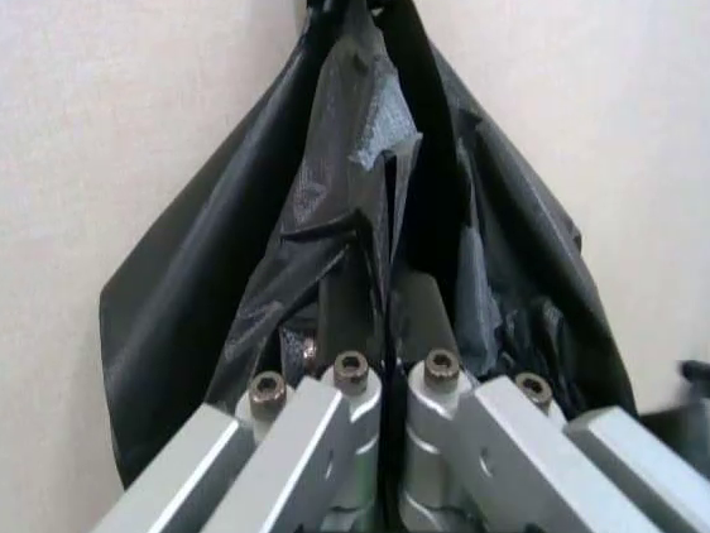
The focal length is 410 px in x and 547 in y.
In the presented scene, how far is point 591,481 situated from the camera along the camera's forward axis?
66 mm

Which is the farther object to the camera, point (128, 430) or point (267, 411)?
point (128, 430)

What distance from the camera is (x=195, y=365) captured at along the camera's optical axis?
0.170 meters

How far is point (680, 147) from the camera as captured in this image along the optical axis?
1.443 feet

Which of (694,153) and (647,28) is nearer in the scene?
(647,28)

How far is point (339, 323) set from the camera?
0.350 feet

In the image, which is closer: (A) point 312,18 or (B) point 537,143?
(A) point 312,18

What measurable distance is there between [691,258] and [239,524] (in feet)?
2.090

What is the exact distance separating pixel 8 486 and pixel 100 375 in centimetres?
5.7

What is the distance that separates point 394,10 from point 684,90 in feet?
1.271

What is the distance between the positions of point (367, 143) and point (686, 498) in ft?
0.312

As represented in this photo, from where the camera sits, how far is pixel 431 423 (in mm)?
88

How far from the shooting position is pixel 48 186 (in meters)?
0.166

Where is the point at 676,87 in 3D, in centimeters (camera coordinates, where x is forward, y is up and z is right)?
(40.5, 12.9, 31.0)

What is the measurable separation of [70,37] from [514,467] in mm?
190

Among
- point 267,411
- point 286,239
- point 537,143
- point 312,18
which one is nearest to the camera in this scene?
point 267,411

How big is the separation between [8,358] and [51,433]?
0.119 feet

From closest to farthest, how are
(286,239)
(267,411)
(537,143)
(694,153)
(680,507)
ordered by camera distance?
(680,507), (267,411), (286,239), (537,143), (694,153)

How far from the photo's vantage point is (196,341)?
0.168 meters

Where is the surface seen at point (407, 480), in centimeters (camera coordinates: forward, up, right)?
(9.8, -3.8, 1.3)

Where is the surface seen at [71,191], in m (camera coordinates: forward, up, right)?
(0.170, 0.024, -0.123)

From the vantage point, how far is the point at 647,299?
49.3cm

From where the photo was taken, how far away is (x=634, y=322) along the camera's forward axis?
1.609 feet
